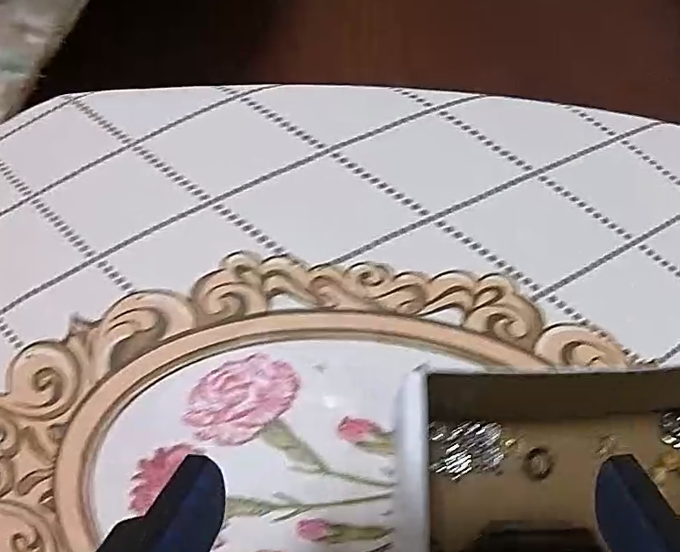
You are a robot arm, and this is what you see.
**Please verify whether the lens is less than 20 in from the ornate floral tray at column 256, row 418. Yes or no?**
yes

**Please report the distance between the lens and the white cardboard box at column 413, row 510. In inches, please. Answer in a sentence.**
The white cardboard box at column 413, row 510 has a depth from the camera of 5.7 in.

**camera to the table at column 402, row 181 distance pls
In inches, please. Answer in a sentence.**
The camera is separated from the table at column 402, row 181 by 10.7 in.

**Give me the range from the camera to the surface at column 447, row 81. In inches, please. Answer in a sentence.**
The estimated depth of the surface at column 447, row 81 from the camera is 35.5 in.

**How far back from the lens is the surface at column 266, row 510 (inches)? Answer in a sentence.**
The surface at column 266, row 510 is at a depth of 8.3 in.

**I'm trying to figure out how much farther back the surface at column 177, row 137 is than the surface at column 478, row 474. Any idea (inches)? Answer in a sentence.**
Relative to the surface at column 478, row 474, the surface at column 177, row 137 is further back by 2.9 in.

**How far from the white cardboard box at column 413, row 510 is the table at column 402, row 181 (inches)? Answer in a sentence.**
The distance separating the table at column 402, row 181 and the white cardboard box at column 413, row 510 is roughly 6.7 in.

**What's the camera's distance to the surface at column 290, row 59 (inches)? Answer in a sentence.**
Relative to the camera, the surface at column 290, row 59 sits at a depth of 36.2 in.

